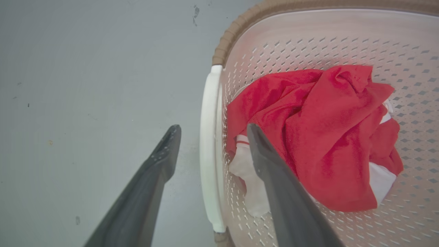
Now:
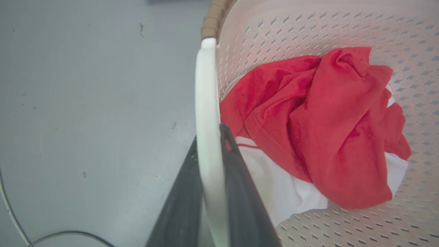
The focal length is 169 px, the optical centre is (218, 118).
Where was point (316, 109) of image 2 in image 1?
moved
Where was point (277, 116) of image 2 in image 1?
moved
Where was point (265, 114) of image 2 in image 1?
moved
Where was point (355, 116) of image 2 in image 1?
moved
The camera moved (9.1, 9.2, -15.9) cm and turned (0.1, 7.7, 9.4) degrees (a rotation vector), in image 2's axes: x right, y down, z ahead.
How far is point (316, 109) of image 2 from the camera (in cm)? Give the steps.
Same point in image 1: it moved, so can't triangulate
Estimated depth ≈ 16.8 cm
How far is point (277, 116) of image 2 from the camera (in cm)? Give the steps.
Same point in image 1: it moved, so can't triangulate
Estimated depth ≈ 19.0 cm
